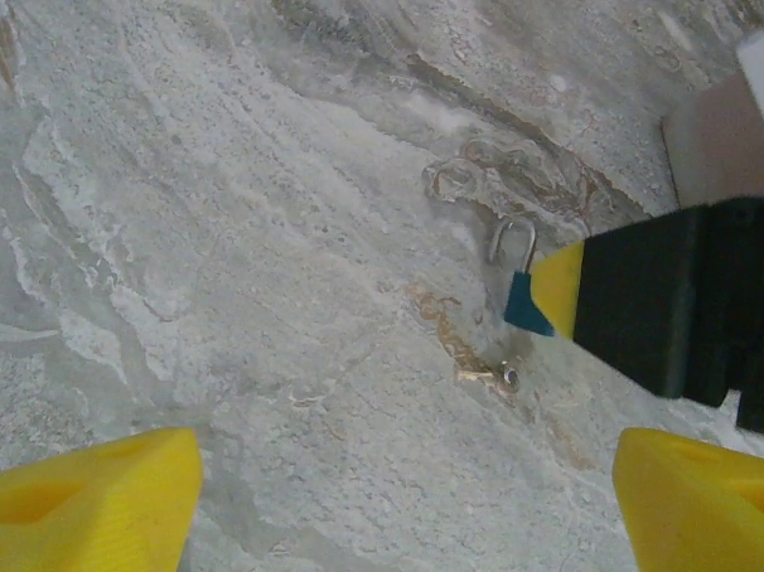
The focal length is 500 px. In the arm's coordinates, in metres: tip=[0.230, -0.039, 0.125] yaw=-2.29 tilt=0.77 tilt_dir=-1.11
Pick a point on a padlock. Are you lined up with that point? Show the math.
Padlock: pixel (523, 314)
Where the gripper would land if it went straight down: (308, 426)
Error right in the image ≈ 0.093 m
Error up in the image ≈ 0.048 m
Image right, in the arm's axes = (cos(yaw), sin(yaw)) = (cos(-2.29), sin(-2.29)) = (-0.659, -0.752)
Image up, in the arm's axes = (-sin(yaw), cos(yaw)) = (0.752, -0.659)
Move = error right × image right + error up × image up = 0.093 × (-0.659, -0.752) + 0.048 × (0.752, -0.659) = (-0.025, -0.102) m
Target = tip + move = (0.230, -0.039) + (-0.025, -0.102) = (0.205, -0.141) m
Length of the move = √((-0.025)² + (-0.102)²) = 0.105 m
Lined up (within 0.02 m)? 0.105 ≥ 0.02, so no
